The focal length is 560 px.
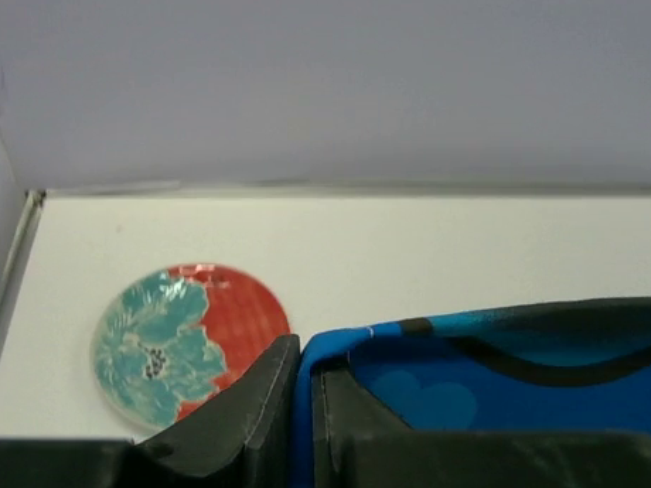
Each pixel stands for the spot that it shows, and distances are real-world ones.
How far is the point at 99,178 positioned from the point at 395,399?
0.736 m

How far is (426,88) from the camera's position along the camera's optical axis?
2.406 ft

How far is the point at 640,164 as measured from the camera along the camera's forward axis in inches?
34.61

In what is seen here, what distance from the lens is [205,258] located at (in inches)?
27.81

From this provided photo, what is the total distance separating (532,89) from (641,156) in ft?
0.828

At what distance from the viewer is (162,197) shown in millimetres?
778

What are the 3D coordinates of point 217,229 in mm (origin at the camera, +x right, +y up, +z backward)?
(-144, 18, -741)

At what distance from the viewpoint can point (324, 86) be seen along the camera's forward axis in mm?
715

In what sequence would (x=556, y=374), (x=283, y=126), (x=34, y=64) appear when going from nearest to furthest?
(x=556, y=374) < (x=34, y=64) < (x=283, y=126)

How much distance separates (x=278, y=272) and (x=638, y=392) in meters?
0.568

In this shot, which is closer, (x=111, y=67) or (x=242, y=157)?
(x=111, y=67)

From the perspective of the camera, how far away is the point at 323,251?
73.4cm

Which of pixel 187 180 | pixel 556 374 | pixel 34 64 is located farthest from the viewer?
pixel 187 180

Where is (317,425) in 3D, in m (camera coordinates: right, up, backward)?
(-0.001, -0.029, -0.088)

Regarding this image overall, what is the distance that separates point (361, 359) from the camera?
136 millimetres

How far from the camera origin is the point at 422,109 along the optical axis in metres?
0.758

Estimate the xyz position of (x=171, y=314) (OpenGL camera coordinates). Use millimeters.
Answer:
(-176, -81, -629)

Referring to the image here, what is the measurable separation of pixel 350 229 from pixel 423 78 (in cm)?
21.7

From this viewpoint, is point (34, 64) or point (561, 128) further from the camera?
point (561, 128)

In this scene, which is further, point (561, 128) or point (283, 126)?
point (561, 128)

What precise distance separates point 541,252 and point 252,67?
45.7 cm

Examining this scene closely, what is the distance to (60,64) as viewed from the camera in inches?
25.72

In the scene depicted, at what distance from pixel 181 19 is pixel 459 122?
38.4cm
